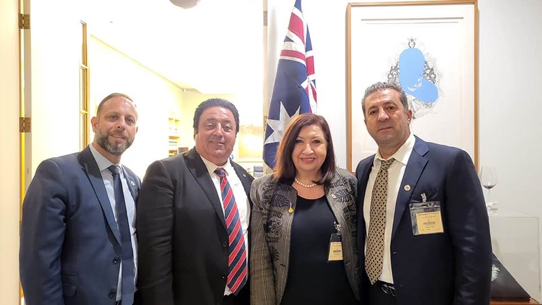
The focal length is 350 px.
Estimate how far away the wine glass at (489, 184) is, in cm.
228.3
